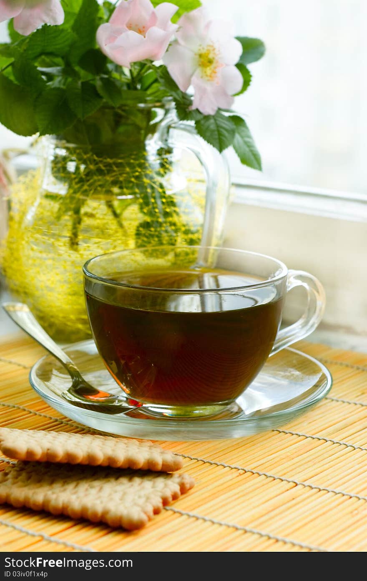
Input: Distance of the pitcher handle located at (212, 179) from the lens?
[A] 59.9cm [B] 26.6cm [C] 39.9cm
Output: [A]
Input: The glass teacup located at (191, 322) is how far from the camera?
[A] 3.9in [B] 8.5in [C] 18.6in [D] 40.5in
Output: [C]
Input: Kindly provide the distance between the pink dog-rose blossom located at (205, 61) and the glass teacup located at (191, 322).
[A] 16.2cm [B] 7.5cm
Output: [A]
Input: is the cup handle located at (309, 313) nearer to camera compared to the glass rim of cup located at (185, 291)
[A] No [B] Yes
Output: [A]
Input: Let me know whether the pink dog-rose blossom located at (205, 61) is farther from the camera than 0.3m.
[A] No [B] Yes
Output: [B]
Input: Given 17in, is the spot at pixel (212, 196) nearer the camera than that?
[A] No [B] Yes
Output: [A]
